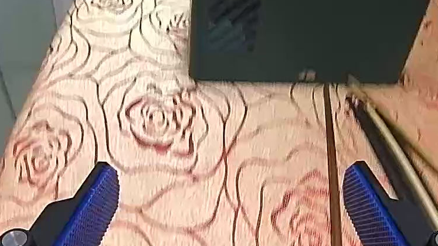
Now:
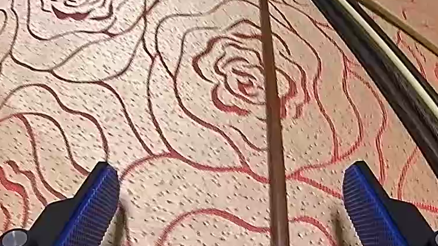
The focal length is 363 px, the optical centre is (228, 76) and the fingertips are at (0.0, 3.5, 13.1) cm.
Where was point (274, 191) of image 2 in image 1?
out of view
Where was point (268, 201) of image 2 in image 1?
out of view
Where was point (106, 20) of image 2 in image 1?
[188, 158]
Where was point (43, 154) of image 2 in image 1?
out of view
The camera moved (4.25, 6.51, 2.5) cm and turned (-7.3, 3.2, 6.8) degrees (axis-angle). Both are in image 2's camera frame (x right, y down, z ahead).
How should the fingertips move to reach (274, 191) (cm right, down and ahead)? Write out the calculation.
Match in image 1: out of view, so can't triangulate
Estimated depth ≈ 13.6 cm
Right of the camera ≈ 1.8 cm
Down from the camera ≈ 4.5 cm
From the fingertips = (right, down, depth) − fingertips = (1.8, 4.5, 13.6) − (0.0, 3.5, 13.1) = (1.8, 1.0, 0.5) cm
Between the fingers? maybe
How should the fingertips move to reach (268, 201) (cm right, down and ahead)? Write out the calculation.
Match in image 1: out of view, so can't triangulate
Estimated depth ≈ 13.7 cm
Right of the camera ≈ 1.6 cm
Down from the camera ≈ 5.0 cm
From the fingertips = (right, down, depth) − fingertips = (1.6, 5.0, 13.7) − (0.0, 3.5, 13.1) = (1.6, 1.5, 0.6) cm
Between the fingers? maybe
